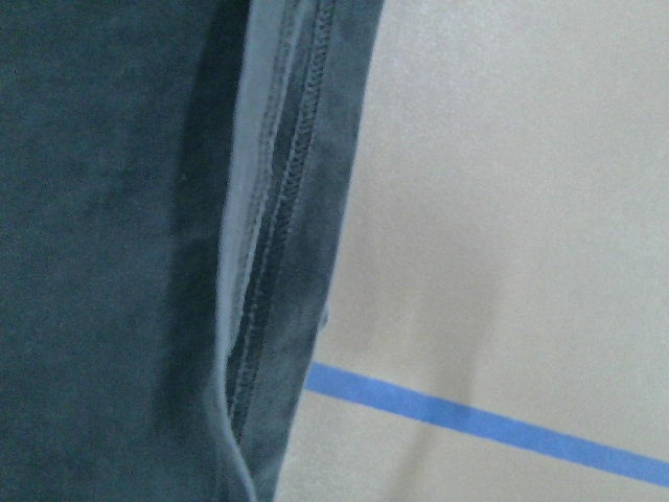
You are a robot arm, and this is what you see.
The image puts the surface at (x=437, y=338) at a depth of 17.0 cm.
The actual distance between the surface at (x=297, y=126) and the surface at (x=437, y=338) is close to 8.7 cm.
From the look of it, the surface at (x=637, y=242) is 18.8 cm from the camera.
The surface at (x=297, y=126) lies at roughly 14.6 cm from the camera.
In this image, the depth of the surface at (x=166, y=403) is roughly 14.5 cm.
